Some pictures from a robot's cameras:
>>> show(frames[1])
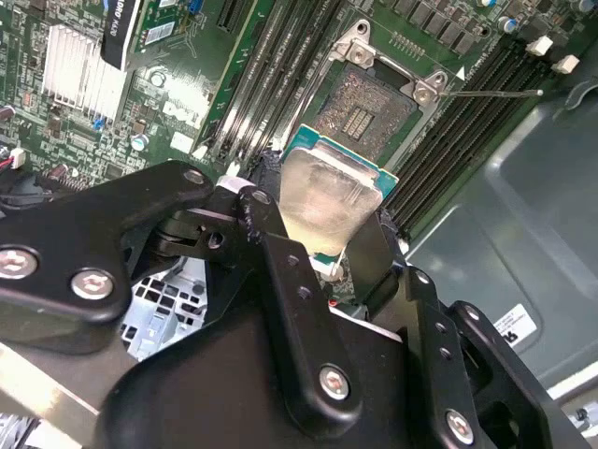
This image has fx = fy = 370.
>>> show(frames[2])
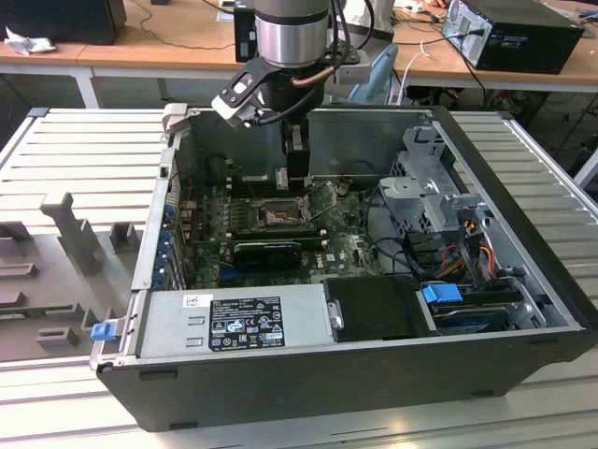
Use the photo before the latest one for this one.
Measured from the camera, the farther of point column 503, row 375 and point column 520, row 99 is point column 520, row 99.
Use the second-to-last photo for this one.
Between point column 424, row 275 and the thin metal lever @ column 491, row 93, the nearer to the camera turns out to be point column 424, row 275.
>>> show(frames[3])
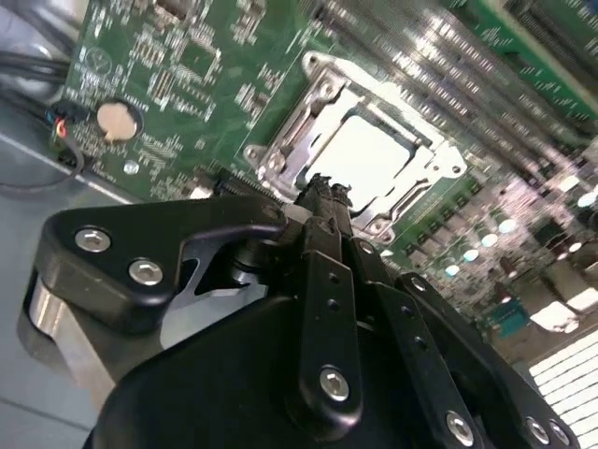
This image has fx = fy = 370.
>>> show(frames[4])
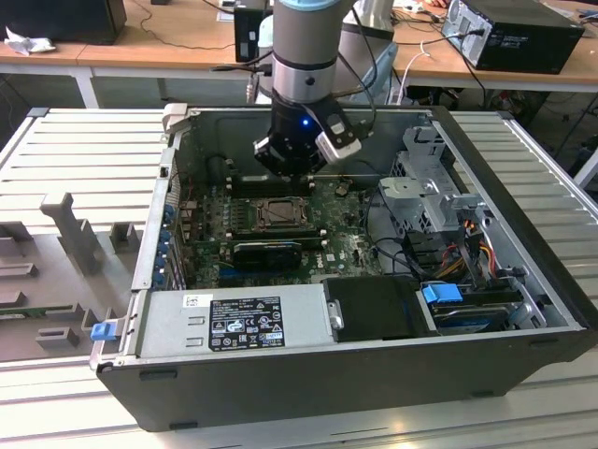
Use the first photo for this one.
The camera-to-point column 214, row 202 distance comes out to 4.3 inches.
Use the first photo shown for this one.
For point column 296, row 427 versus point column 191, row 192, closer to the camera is point column 296, row 427.
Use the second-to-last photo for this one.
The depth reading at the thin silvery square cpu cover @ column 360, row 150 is 7.3 inches.
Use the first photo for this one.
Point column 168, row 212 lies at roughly 3.6 inches from the camera.
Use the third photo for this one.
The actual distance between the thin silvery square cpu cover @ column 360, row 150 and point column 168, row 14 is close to 4.1 inches.
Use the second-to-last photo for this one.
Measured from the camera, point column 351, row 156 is 7.4 inches away.
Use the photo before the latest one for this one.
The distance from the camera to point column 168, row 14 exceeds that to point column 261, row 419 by 3.7 inches.
